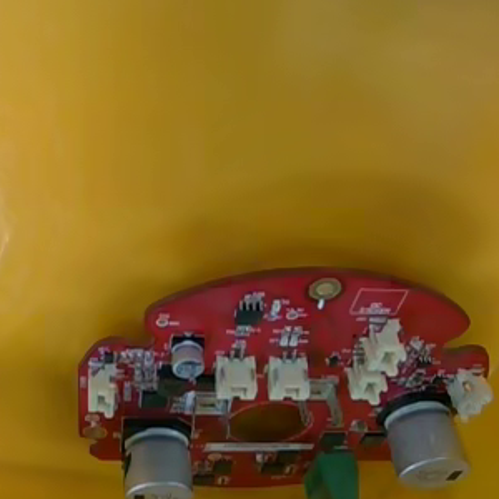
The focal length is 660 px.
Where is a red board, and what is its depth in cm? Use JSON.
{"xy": [220, 441], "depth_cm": 16.6}
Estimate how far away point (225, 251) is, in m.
0.13
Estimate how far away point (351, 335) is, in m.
0.13
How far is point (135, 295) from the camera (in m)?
0.14
